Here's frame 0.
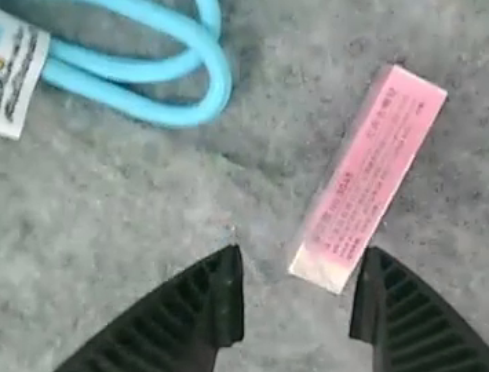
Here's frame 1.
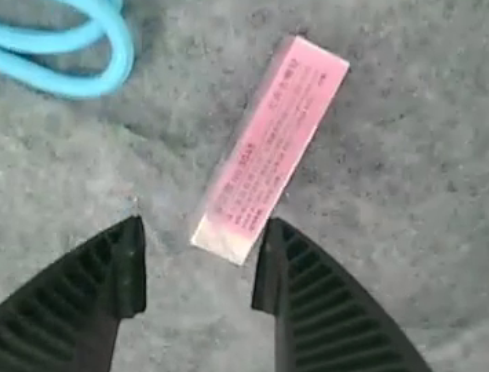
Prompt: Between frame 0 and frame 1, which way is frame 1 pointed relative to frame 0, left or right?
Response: Right

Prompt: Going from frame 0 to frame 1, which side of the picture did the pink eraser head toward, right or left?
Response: Left

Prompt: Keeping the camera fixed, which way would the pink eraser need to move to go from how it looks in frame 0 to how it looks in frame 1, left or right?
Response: Left

